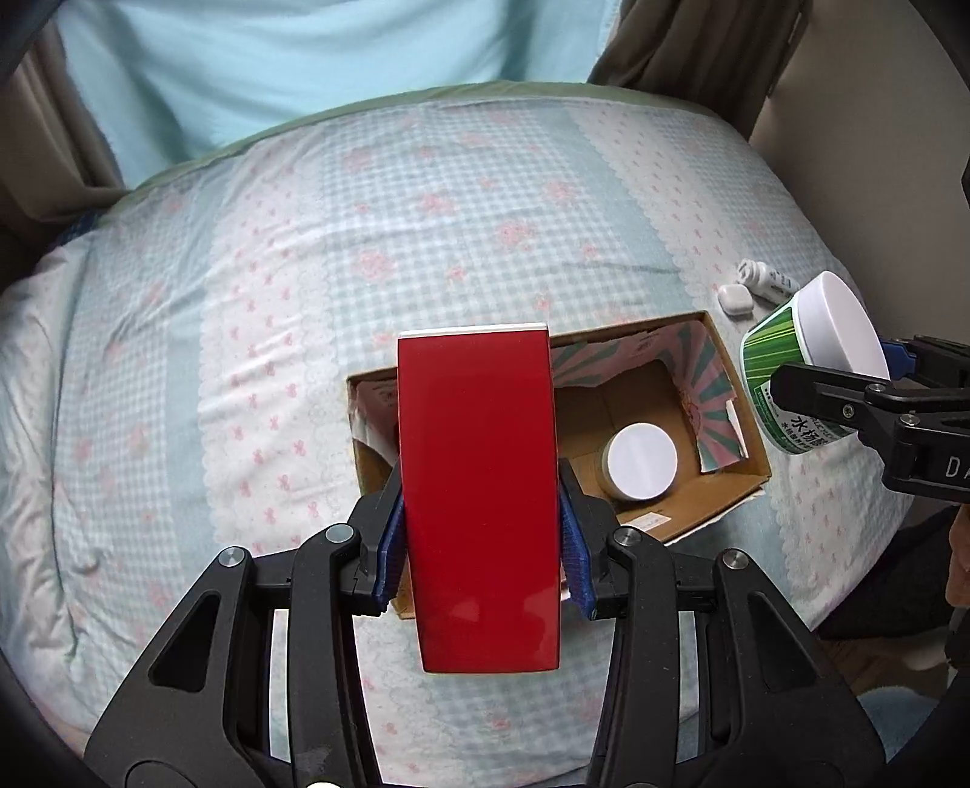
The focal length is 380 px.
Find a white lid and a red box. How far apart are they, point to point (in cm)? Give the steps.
White lid: pixel (641, 453), depth ≈ 30.3 cm
Red box: pixel (479, 504), depth ≈ 9.5 cm
Offset across the image ≈ 14.3 cm
Depth offset = 30.3 - 9.5 = 20.8 cm
Straight-line distance = √(offset across the image² + depth offset²) = √(14.3² + 20.8²) = 25.2 cm
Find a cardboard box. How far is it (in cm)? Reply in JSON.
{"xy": [644, 392], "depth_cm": 36.5}
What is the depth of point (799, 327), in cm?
10.2
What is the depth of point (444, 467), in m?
0.096
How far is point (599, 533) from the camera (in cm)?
8.0
